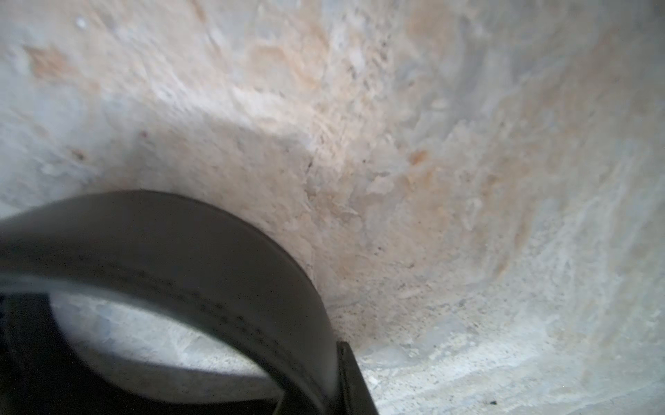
### Checking: how far is the point at (436,171) from my camera right now (cm)? Digits only.
7.3

### The point at (168,171) nearer to the lens than the point at (428,365)? (yes/no)
Yes.

### Tell me the distance from the camera to the point at (318,254). Answer in cm. Digits only.
8.0

### depth from camera for the point at (417,113)
Answer in cm. Digits only.
6.6

### From the camera, how far is the point at (524,187) (cm)? Digits only.
7.7

